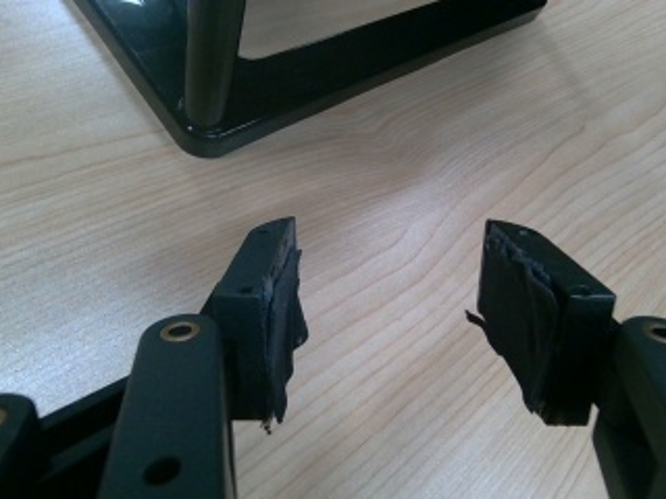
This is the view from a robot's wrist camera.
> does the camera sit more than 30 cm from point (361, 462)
no
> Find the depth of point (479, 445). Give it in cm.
around 16.9 cm
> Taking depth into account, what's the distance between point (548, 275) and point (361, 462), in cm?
around 10.5 cm
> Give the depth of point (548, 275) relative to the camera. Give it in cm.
around 7.8 cm
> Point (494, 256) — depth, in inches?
around 3.9 in
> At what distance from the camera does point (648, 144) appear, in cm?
around 28.7 cm
